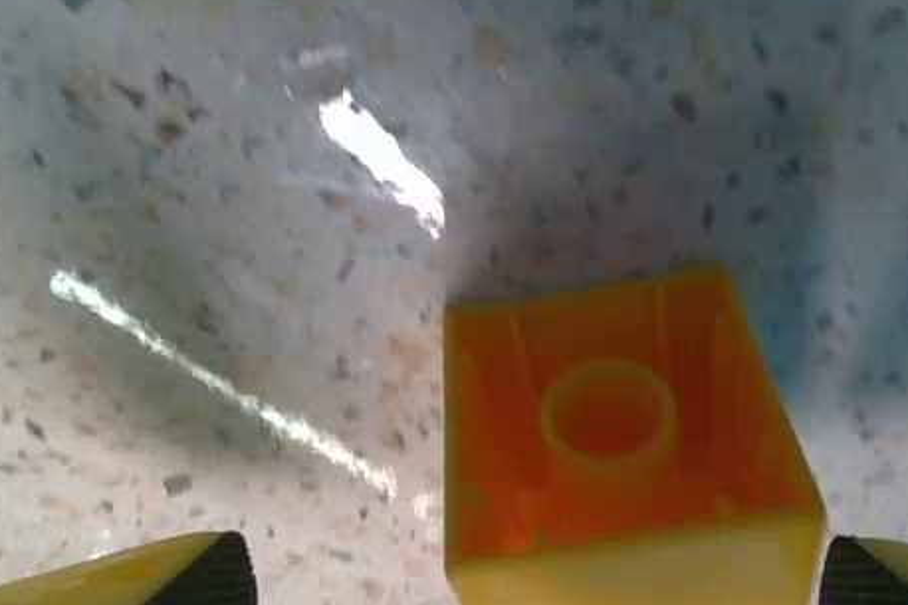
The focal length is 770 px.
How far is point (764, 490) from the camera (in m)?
0.065
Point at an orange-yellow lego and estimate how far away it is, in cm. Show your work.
Pixel: (637, 514)
Endpoints: (447, 524), (805, 465)
Span in the image = √((805 - 447)² + (524 - 465)²) = 363 px
Physical span ≈ 3.1 cm
Depth = focal length · physical span / span in the image = 770 · 3.1 / 363 = 6.6 cm
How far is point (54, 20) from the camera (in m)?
0.061
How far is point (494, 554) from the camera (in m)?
0.064
